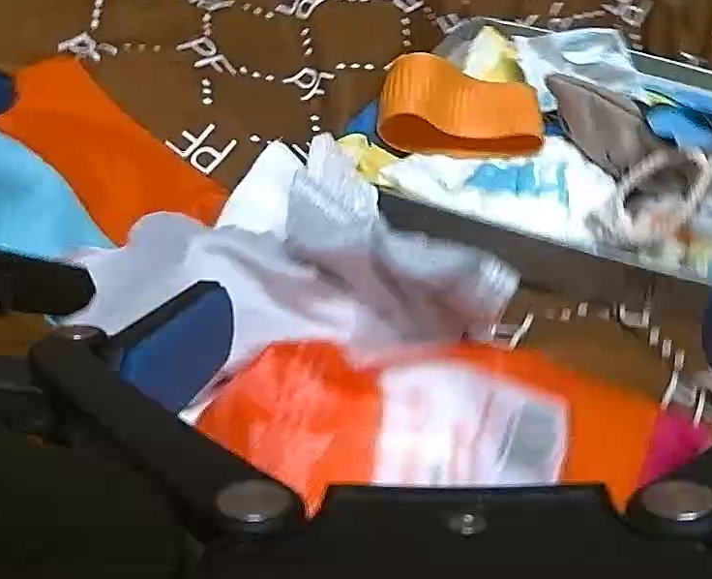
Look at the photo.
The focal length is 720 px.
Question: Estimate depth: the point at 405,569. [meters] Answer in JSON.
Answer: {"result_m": 0.058}

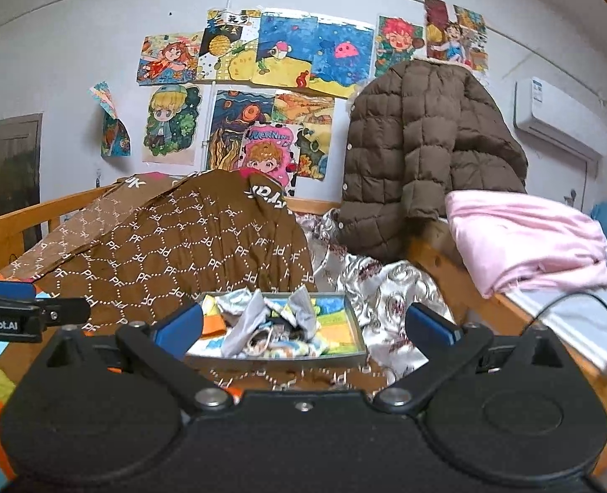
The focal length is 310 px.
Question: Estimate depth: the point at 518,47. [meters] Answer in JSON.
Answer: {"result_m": 1.402}

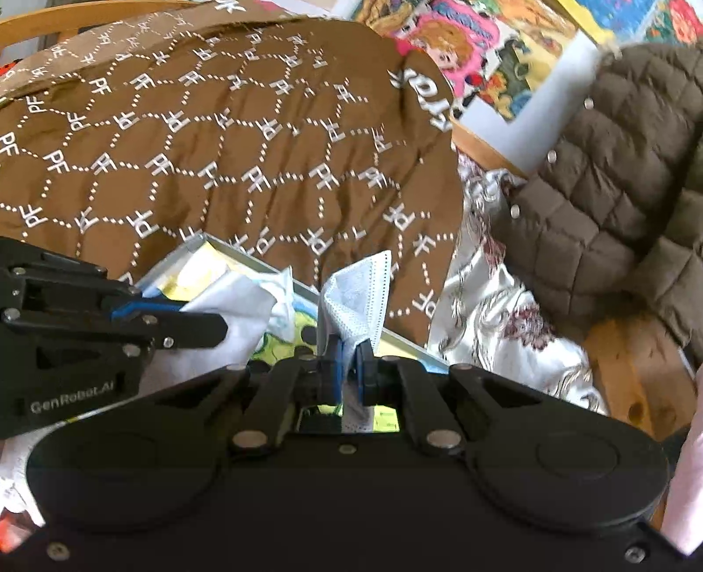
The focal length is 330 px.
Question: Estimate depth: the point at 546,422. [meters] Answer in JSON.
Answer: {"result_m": 0.061}

